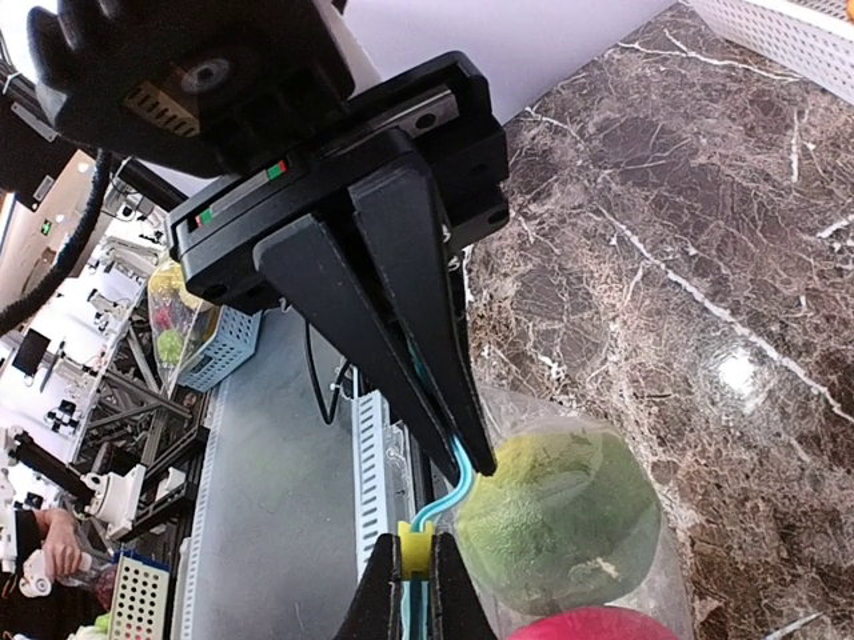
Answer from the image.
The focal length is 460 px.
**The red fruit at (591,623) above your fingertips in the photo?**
No.

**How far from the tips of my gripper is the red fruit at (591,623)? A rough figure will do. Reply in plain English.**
The fingertips are 3 in from the red fruit at (591,623).

